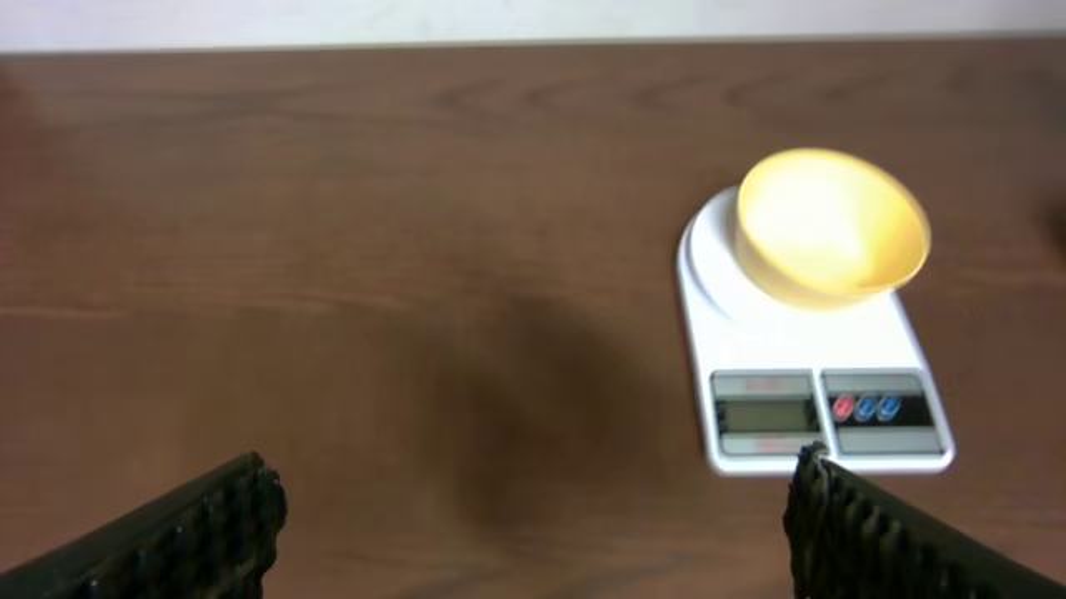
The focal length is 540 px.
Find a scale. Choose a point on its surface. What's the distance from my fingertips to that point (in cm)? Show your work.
Where the fingertips would meet: at (532, 491), depth ≈ 9.5 cm
Scale: at (811, 375), depth ≈ 35.5 cm
Forward = object depth − fingertip depth = 35.5 − 9.5 = 26.0 cm
Right of the fingertips ≈ 18.1 cm
Down from the fingertips ≈ 1.6 cm
Distance = √(forward² + right² + down²) = √(26.0² + 18.1² + 1.6²) = 31.7 cm
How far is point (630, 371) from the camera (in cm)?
38.0
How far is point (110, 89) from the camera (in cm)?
56.0
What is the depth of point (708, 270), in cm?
38.5
